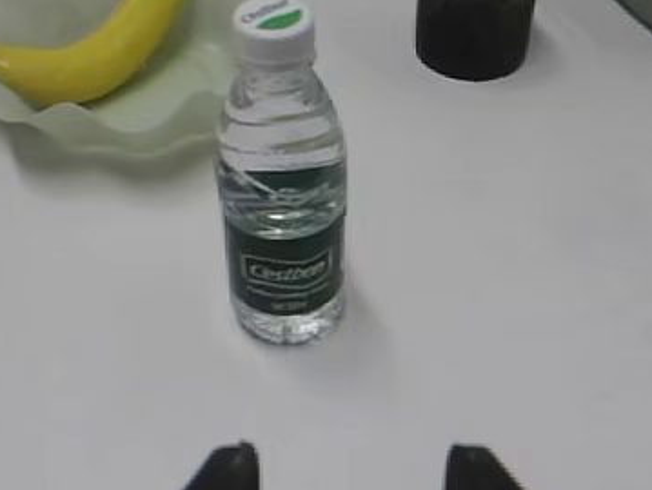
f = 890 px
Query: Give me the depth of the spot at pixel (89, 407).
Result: approx. 42 cm
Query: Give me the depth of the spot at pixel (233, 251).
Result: approx. 41 cm
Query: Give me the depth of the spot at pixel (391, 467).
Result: approx. 40 cm
